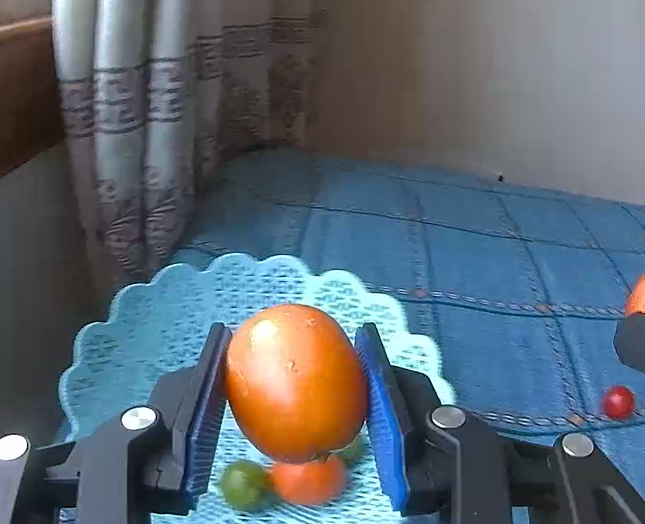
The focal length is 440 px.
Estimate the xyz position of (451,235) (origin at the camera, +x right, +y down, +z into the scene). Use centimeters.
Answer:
(14.2, -2.8, 46.6)

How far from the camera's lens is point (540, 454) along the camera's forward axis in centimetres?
7.4

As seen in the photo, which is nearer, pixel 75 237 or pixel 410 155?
pixel 75 237

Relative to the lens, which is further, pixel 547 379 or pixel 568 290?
pixel 568 290

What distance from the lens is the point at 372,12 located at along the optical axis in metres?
1.02

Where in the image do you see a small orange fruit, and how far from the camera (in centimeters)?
(308,479), 20.2 centimeters

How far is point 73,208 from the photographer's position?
0.36 meters

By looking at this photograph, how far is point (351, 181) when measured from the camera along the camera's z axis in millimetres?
552

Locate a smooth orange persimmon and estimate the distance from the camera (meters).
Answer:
[296,380], 0.095 meters

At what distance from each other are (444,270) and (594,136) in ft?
3.54

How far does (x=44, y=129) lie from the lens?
303mm

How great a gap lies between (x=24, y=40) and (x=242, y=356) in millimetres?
320

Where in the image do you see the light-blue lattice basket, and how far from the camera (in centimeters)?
(126,331), 25.7 centimeters

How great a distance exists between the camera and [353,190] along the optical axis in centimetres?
52.9

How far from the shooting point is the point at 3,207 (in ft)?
0.89

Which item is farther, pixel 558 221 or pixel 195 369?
pixel 558 221

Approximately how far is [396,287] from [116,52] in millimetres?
298

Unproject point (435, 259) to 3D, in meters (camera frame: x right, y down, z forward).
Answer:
(0.112, -0.002, 0.424)

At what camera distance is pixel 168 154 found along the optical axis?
315 mm

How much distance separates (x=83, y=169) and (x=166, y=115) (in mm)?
87

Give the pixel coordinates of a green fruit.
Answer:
[244, 484]
